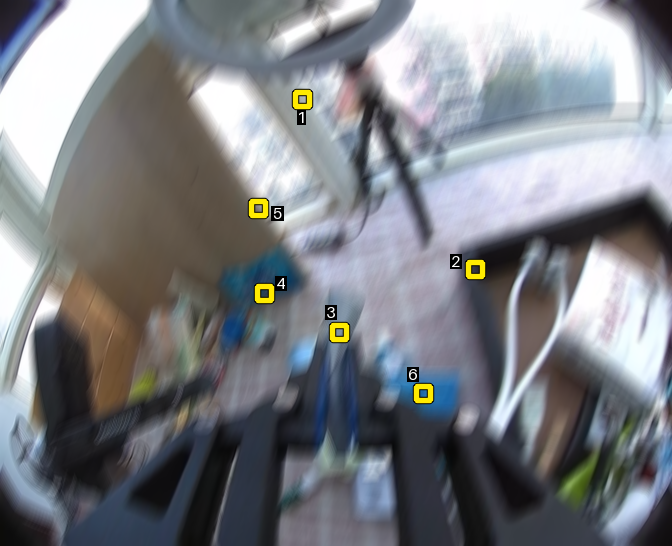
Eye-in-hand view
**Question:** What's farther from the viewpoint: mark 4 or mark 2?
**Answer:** Mark 4 sits farther back.

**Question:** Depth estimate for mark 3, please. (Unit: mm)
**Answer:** It's about 114 millimetres away.

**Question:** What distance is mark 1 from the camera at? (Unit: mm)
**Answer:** Maybe 279 millimetres.

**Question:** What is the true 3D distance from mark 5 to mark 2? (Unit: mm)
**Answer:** About 249 millimetres.

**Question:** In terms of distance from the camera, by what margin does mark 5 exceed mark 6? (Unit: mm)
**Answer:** 93 millimetres farther.

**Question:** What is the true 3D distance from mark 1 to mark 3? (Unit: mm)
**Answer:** About 312 millimetres.

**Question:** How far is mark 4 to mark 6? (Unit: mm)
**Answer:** roughly 262 millimetres

